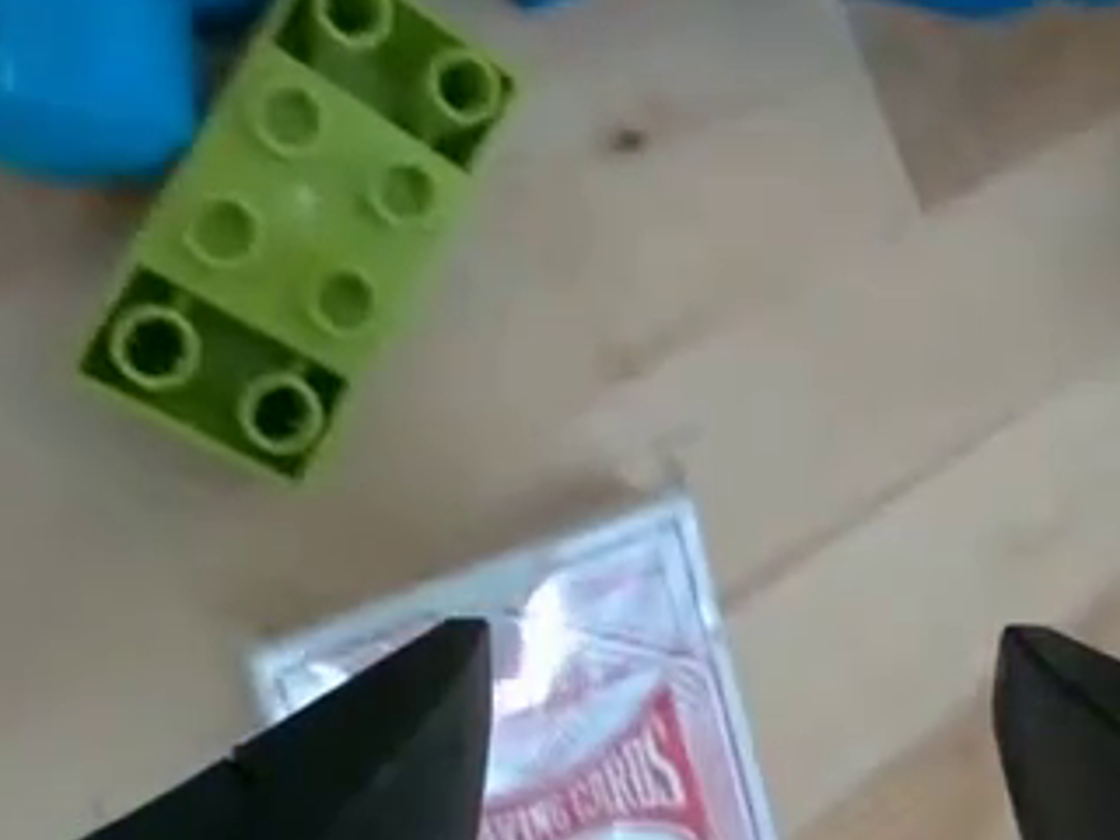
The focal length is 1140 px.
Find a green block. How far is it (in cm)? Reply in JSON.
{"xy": [295, 204], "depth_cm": 14.1}
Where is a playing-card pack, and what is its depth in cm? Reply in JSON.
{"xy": [554, 803], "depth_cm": 17.7}
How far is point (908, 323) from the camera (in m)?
0.209
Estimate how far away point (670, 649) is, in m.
0.184
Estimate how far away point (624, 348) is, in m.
0.184
